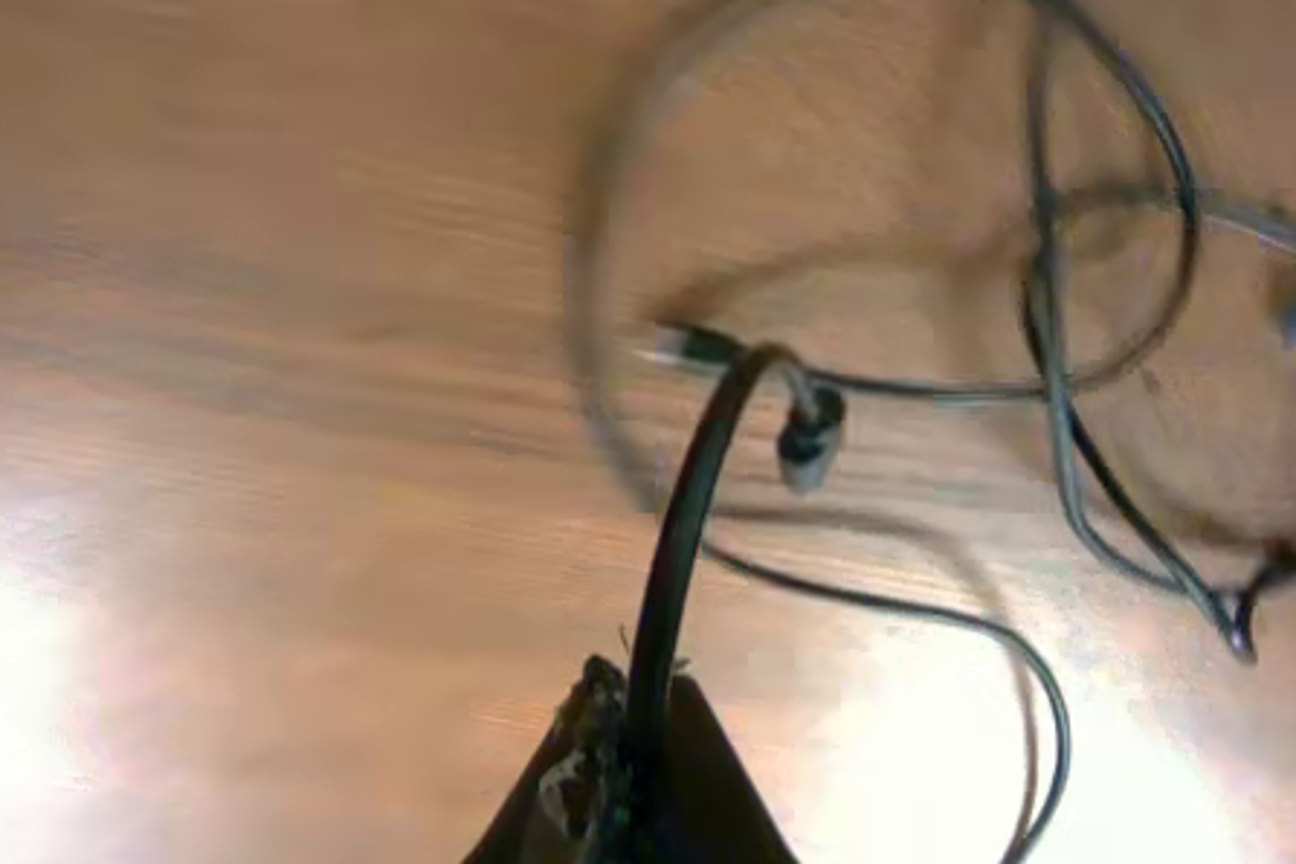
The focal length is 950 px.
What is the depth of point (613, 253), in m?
0.207
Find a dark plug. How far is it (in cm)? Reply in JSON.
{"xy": [813, 427], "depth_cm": 22.3}
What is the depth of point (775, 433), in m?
0.223
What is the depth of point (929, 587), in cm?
24.0
